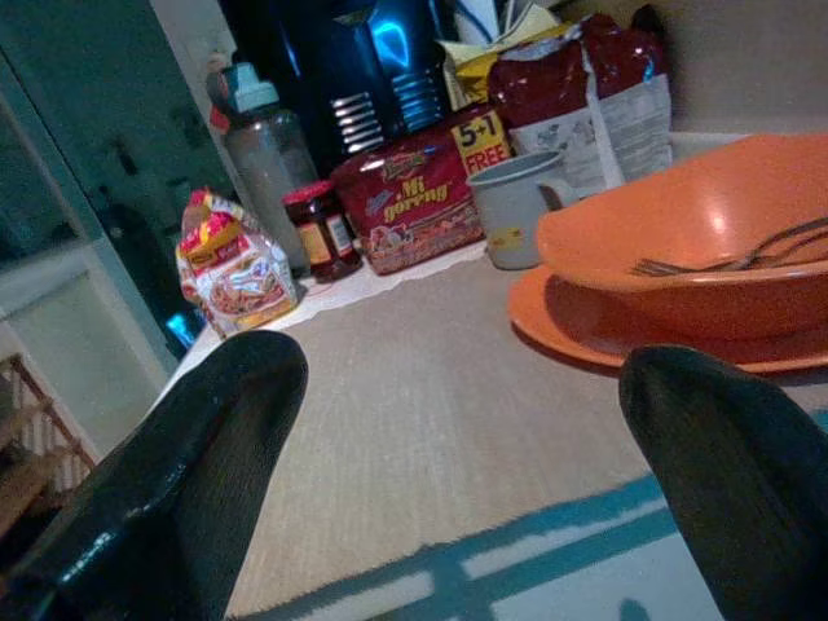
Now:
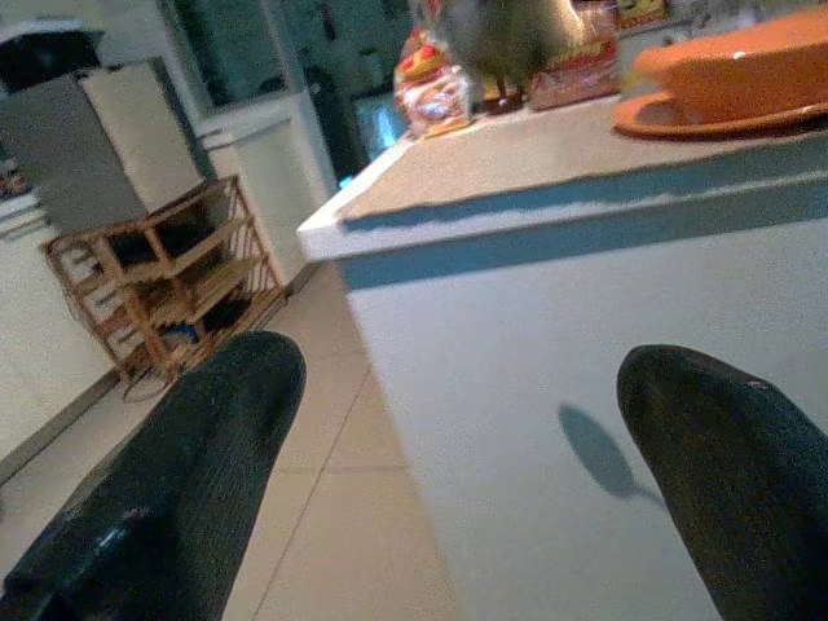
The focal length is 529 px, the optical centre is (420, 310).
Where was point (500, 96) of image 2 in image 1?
[330, 258]
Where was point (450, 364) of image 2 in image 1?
out of view
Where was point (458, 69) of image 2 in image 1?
[266, 236]
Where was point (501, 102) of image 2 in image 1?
[334, 268]
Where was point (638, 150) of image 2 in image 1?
[583, 399]
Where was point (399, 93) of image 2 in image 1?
[188, 281]
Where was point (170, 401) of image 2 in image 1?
on the gripper
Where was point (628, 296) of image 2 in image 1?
out of view
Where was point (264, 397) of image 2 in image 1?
on the gripper
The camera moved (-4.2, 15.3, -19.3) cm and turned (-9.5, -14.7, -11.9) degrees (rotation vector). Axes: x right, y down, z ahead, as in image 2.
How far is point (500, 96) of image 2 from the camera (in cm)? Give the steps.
Match in image 1: (330, 258)
Lens distortion: small
With the camera's turn undone = (330, 258) rotated by (9.5, 14.7, 11.9) degrees = (488, 164)
Parallax in y = 164 - 96 = 68 px
Pixels from centre = 164 - 310 = -146 px
Depth = (focal length * move down - pixels from centre * move ahead) / parallax = (529 * 15.3 - (-146) * (-19.3)) / 68 = (8093.7 - 2817.8) / 68 = 5275.9 / 68 = 77.6 cm
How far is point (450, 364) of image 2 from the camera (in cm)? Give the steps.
Match in image 1: out of view, so can't triangulate
Estimated depth: about 52.4 cm
